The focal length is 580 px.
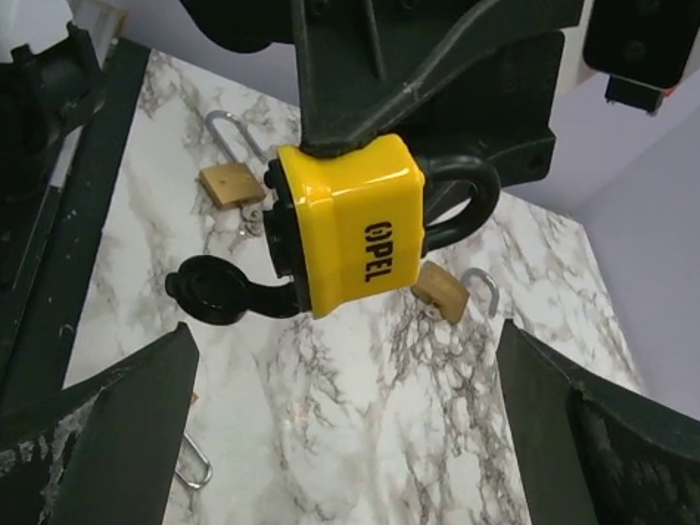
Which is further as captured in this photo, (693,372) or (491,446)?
(693,372)

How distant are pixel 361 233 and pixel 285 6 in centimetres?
17.6

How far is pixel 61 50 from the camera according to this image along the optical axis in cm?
38.6

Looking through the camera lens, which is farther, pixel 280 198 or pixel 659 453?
pixel 280 198

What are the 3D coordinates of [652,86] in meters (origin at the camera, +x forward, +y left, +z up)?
(0.225, -0.120, 0.070)

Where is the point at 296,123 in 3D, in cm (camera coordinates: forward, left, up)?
(72.1, 6.5, 17.2)

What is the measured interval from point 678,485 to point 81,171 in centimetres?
55.4

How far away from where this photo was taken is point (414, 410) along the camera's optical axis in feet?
1.833

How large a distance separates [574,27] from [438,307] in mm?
470

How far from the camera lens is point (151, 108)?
612mm

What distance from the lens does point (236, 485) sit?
1.425ft

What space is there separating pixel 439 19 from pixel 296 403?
37.3 cm

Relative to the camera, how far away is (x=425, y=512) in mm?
500

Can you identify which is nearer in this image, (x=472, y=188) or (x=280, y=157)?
(x=280, y=157)

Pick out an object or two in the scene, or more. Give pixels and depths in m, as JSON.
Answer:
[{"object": "black keyhole cover", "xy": [205, 291], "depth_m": 0.160}]

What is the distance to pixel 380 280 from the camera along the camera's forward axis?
162 millimetres

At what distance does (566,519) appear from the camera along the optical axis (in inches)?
3.91

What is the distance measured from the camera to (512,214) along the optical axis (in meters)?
0.858
